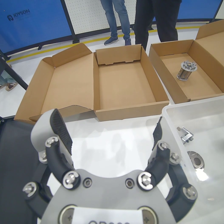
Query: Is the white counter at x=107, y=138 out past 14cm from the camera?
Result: yep
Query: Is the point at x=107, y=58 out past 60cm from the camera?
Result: nope
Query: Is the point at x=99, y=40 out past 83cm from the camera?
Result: yep
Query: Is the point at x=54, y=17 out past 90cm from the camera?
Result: yep
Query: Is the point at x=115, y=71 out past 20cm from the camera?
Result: yep
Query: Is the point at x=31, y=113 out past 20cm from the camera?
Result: yep
